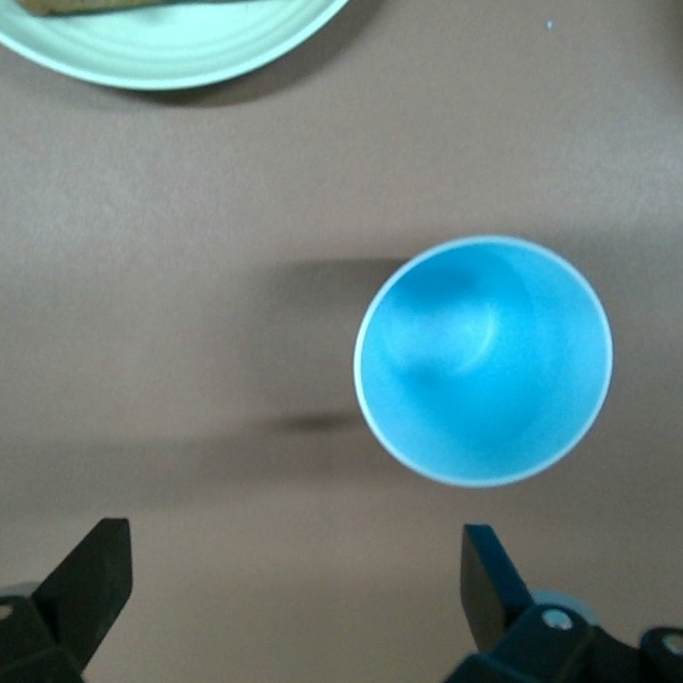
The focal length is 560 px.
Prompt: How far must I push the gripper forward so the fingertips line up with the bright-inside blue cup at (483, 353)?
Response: About 8.9 cm

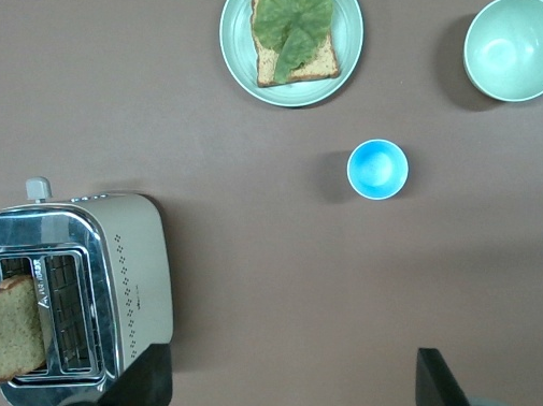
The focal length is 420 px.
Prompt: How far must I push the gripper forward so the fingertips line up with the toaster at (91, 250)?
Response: About 29.9 cm

